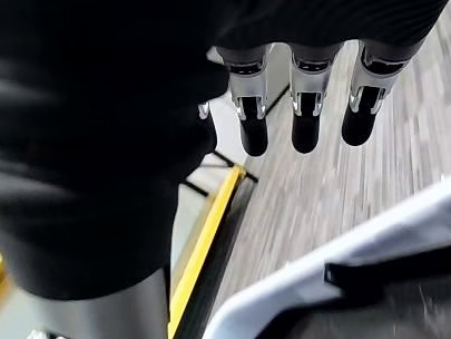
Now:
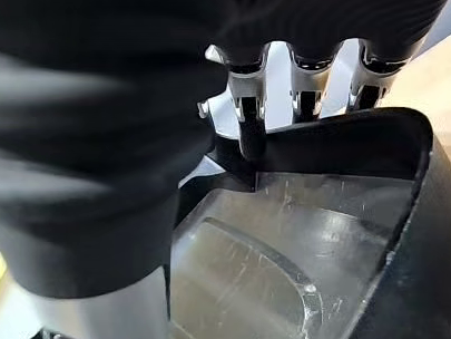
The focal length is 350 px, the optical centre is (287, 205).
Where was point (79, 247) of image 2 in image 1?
on the gripper
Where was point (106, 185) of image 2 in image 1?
on the gripper
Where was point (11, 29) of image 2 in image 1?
on the gripper
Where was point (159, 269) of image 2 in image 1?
on the gripper
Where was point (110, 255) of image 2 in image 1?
on the gripper
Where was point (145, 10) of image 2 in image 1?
on the gripper
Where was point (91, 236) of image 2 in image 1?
on the gripper
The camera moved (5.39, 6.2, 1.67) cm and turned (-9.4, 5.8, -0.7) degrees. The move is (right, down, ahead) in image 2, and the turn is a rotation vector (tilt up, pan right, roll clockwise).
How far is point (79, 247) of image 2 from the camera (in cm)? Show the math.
Match in image 1: it moves with the camera, so can't triangulate
Depth by eye ≈ 5.7 cm
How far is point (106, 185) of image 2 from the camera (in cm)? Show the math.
Match in image 1: it moves with the camera, so can't triangulate
Depth by eye ≈ 5.3 cm
